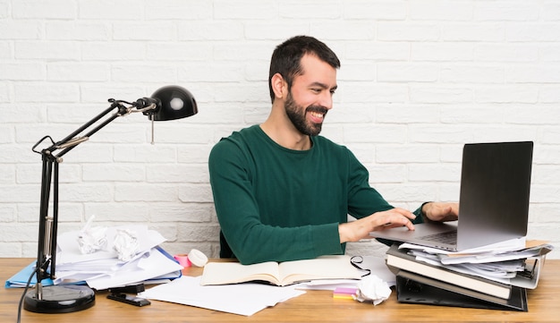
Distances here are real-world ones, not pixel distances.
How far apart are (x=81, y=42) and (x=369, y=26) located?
3.66 feet

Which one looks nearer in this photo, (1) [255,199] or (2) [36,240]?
(1) [255,199]

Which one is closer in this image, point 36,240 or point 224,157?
point 224,157

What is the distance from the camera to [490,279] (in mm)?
1393

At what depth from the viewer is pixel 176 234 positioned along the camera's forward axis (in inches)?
98.7

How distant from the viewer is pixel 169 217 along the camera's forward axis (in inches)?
98.4

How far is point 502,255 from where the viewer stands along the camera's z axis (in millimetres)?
1419

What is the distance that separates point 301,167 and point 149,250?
723mm

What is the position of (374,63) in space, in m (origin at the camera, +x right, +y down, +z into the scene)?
(0.37, -0.38, 2.45)

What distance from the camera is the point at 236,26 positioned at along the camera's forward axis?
7.94 ft

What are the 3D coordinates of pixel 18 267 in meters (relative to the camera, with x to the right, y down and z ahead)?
(-0.72, 0.29, 1.73)

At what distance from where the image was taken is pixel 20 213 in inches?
97.3

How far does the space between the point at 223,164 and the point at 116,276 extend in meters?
0.57

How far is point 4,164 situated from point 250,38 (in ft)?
3.52

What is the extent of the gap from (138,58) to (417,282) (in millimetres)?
1461

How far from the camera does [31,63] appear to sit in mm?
2430

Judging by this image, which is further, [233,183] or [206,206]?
[206,206]

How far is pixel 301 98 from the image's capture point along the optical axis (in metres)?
2.19

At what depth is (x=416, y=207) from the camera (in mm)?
2512

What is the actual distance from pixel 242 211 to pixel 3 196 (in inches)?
45.4

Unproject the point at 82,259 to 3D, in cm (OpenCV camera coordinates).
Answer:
(-49, 24, 155)
